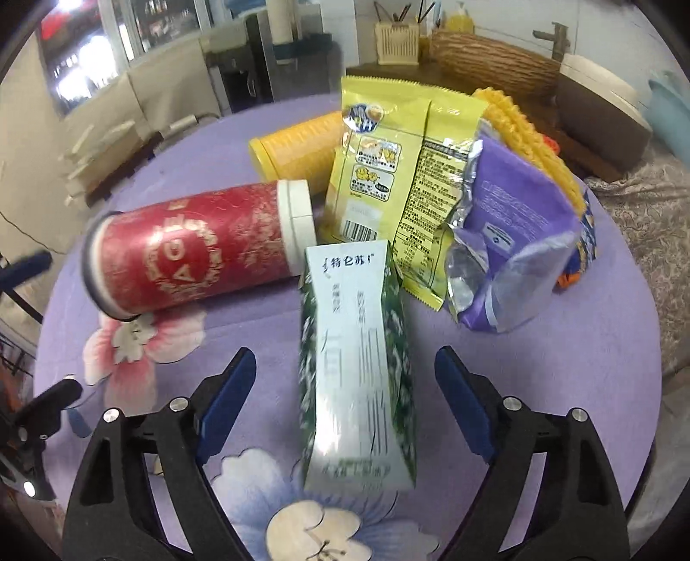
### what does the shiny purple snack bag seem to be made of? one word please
foil

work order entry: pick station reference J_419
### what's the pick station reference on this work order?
the pick station reference is J_419.

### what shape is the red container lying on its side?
it's shaped like a cylinder.

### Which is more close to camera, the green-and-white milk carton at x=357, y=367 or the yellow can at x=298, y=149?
The green-and-white milk carton is closest.

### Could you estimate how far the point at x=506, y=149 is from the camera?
Somewhere near 4.1 inches.

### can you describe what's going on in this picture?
a black two-fingered gripper is over a round purple table with flower patterns, where a drink carton, a red canister, a yellow tube-shaped container and some snack bags are lying.

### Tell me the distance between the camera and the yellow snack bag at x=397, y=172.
The depth is 5.4 inches.

